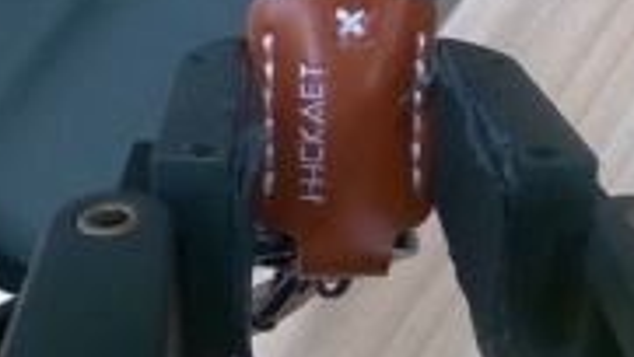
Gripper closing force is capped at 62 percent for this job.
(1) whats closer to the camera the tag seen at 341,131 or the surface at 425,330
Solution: tag seen at 341,131
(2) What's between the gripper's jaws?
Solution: A brown leather piece with white stitching is between the jaws.
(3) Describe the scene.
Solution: Two dark gripper jaws are on either side of a brown leather item with white stitching and pale lettering. Some metal parts show beneath it. A light wooden surface and a dark bluish area are in the background.
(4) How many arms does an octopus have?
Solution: An octopus has eight arms.
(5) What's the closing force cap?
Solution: The closing force is capped at 62 percent.
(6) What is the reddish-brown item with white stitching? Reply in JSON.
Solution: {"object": "leather key fob or small leather case"}
